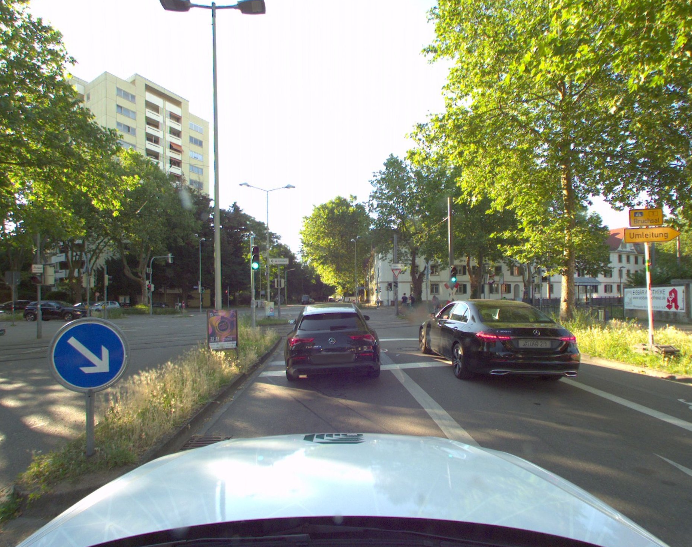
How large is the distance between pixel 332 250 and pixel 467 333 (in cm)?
5606

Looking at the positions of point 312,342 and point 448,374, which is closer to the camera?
point 312,342

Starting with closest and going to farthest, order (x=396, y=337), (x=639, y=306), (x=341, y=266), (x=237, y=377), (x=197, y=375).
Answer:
(x=197, y=375) < (x=237, y=377) < (x=396, y=337) < (x=639, y=306) < (x=341, y=266)

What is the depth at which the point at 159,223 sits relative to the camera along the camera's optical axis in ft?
140

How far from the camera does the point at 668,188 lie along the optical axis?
16.1 meters

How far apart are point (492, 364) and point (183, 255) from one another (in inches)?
2329

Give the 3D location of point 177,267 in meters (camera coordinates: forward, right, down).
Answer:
(52.32, -24.89, -0.83)

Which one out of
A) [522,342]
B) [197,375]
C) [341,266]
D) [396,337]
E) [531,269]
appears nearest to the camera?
[197,375]

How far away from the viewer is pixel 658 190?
17.0 meters

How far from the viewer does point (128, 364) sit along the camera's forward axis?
3303mm

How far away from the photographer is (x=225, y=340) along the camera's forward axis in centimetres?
795

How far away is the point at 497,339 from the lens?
19.0 feet

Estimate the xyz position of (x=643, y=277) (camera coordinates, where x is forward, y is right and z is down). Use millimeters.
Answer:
(25704, 20041, 351)

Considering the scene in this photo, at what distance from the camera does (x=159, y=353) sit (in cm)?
1034

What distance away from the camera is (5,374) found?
7.66m

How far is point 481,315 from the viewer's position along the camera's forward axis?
6.47 metres

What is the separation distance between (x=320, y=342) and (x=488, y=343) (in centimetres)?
268

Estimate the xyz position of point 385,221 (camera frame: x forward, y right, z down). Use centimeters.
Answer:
(4245, 434, -580)

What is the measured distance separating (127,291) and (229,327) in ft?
169

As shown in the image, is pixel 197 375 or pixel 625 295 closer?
pixel 197 375

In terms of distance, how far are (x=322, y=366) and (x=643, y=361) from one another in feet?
23.0

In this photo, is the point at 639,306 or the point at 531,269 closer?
the point at 639,306

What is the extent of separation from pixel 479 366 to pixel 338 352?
229cm
